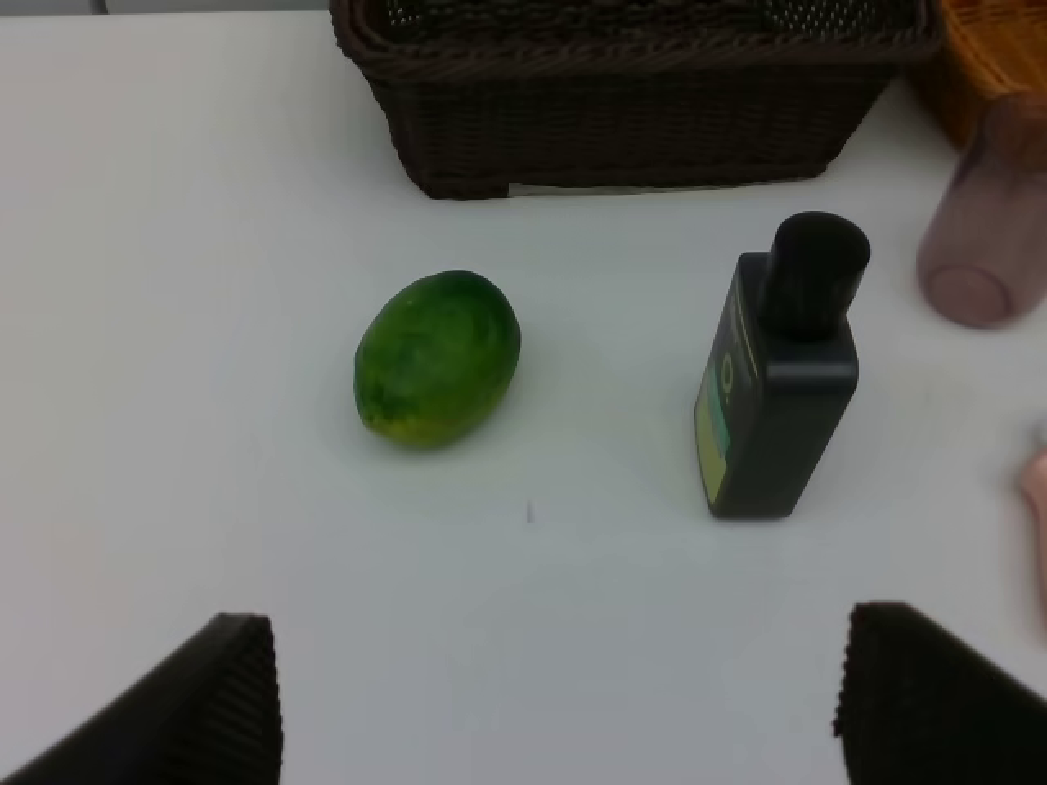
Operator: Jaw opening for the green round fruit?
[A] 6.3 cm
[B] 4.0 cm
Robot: A
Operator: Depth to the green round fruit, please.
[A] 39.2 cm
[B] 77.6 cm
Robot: A
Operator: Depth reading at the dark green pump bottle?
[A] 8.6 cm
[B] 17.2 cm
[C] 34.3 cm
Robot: C
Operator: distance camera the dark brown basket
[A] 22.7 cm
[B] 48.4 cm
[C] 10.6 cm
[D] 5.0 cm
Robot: B
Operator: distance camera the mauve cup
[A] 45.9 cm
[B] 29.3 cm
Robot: A
